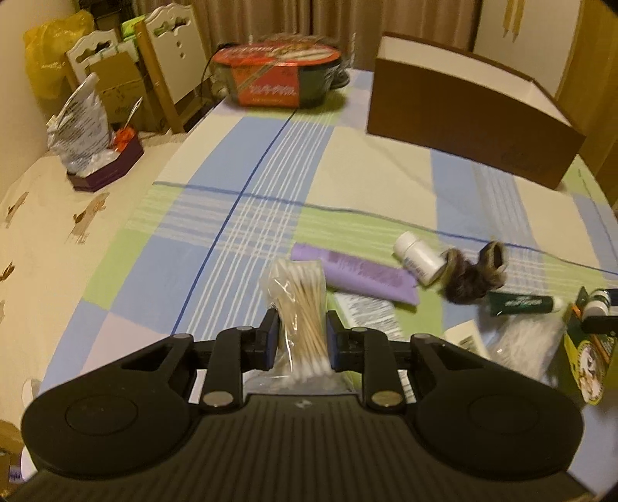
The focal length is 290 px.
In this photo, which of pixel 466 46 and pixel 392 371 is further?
pixel 466 46

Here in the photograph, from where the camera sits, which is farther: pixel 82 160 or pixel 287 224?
pixel 82 160

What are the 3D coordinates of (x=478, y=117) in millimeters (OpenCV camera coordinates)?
(236, -173, 306)

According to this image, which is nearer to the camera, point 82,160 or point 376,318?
point 376,318

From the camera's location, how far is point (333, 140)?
0.378 m

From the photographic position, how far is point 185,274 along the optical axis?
0.817ft

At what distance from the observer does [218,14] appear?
110.1 cm

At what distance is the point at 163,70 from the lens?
0.795 metres

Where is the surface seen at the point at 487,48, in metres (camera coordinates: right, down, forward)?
(0.794, -0.855, 0.822)

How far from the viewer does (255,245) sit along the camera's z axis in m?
0.271

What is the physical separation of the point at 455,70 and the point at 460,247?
422 millimetres

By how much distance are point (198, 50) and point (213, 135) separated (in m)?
0.916

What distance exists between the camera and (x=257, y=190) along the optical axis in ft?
1.039

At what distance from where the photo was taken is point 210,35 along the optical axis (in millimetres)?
1201

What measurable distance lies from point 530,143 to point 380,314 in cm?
34.3

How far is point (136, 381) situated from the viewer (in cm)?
5.9

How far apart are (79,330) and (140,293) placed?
0.079 metres

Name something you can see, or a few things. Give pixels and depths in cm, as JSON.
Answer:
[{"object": "cotton swabs", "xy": [302, 309], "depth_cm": 14.5}]
